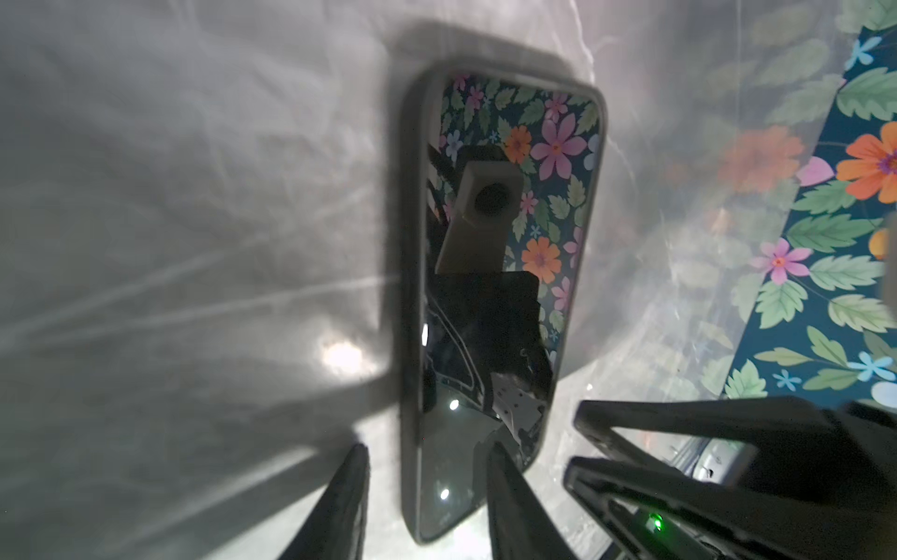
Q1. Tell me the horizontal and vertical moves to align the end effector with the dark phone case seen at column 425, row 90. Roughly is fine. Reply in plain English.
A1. The alignment correction needed for the dark phone case seen at column 425, row 90 in the end effector's frame is 0cm to the left and 9cm up.

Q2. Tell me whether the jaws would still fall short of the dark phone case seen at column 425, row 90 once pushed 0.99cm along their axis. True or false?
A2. true

